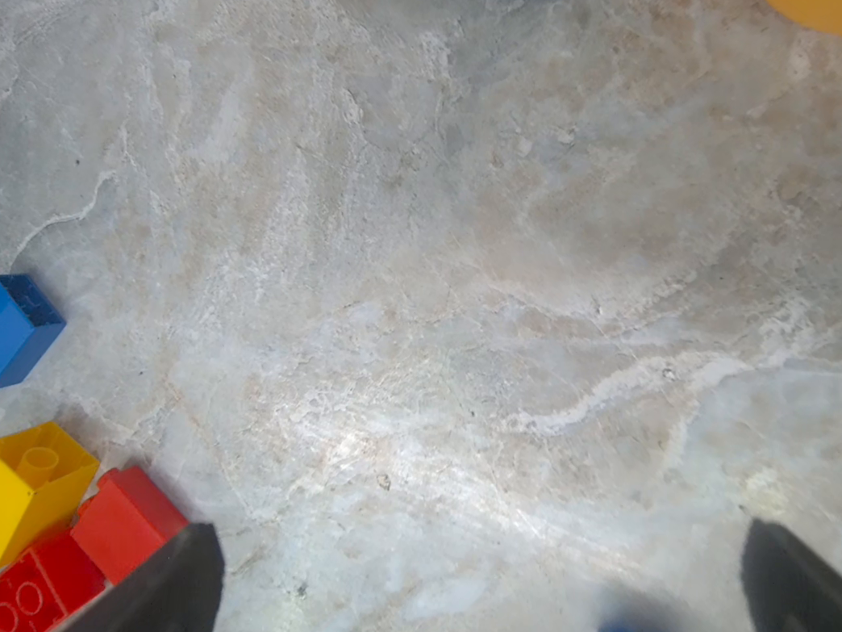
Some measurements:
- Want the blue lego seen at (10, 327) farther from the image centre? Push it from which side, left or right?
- Right.
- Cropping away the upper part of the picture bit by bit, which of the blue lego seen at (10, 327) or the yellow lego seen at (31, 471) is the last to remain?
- The yellow lego.
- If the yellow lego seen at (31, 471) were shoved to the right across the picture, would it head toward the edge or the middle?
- The middle.
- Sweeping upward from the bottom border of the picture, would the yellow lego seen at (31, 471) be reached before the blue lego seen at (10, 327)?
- Yes.
